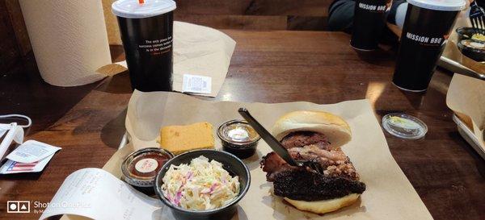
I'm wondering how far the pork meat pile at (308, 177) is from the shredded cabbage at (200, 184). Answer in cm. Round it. 14
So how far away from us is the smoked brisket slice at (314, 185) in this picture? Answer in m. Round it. 0.60
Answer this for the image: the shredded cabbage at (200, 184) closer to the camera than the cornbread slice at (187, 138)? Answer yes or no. yes
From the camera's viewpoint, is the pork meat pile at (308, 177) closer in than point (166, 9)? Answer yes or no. yes
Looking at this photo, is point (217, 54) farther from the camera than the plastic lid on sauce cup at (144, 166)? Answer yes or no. yes
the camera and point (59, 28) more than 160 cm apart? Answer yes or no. no
